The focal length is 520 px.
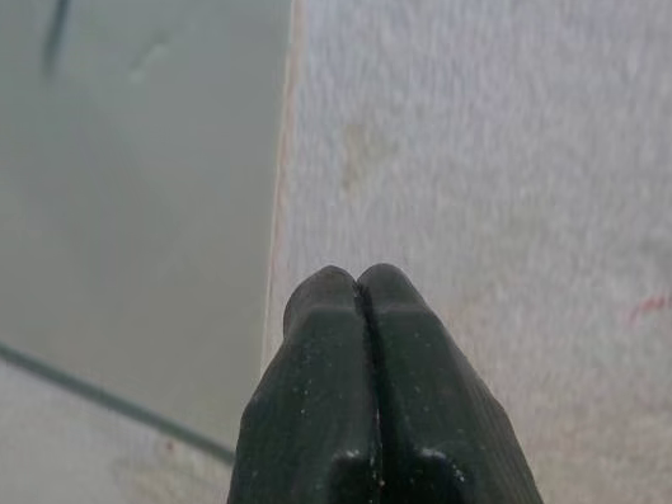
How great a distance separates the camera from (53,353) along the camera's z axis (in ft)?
0.59

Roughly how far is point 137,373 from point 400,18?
131mm

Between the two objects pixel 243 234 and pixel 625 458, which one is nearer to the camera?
pixel 625 458

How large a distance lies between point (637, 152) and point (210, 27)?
9.3 cm

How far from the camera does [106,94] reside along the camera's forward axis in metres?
0.14

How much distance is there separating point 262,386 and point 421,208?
0.06 metres

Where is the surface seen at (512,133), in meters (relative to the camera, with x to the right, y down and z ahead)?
(0.034, -0.023, 0.103)

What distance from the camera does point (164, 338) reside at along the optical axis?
0.506 ft

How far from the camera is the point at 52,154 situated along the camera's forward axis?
0.15 meters

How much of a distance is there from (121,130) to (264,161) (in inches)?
1.75

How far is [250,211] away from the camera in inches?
5.09

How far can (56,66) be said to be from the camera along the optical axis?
0.14 metres

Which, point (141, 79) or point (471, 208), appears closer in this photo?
point (471, 208)

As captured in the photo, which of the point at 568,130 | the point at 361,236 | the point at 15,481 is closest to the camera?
the point at 568,130

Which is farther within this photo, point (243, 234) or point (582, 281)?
point (243, 234)

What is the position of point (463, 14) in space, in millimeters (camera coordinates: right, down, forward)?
(24, -45, 100)

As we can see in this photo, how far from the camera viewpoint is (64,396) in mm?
188

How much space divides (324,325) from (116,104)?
9.7 cm

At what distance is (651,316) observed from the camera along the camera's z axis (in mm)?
102

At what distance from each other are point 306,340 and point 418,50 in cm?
6.6

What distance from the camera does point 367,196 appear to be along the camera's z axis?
0.12 metres

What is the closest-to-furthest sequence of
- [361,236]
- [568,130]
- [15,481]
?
1. [568,130]
2. [361,236]
3. [15,481]

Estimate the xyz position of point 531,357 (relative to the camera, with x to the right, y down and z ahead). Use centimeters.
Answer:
(4.2, 2.3, 11.3)
